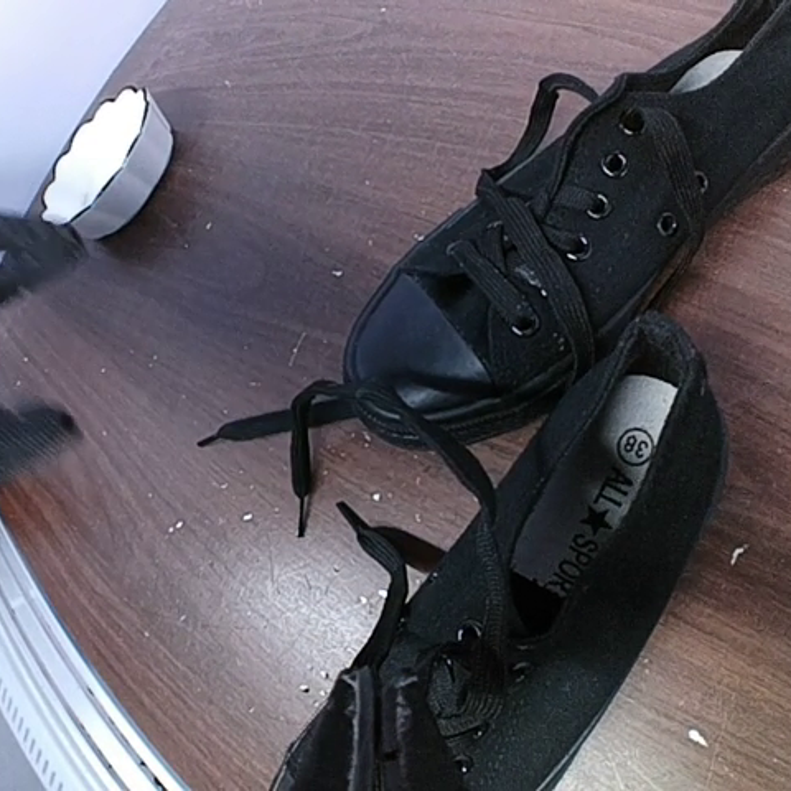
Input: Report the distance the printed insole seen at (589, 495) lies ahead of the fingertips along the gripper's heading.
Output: 9cm
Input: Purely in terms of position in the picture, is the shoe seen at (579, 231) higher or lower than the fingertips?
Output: higher
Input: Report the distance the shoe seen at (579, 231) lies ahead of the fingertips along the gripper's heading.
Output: 12cm
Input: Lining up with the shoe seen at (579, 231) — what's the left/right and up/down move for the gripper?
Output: right: 7cm and up: 7cm
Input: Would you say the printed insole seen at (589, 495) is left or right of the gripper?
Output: right
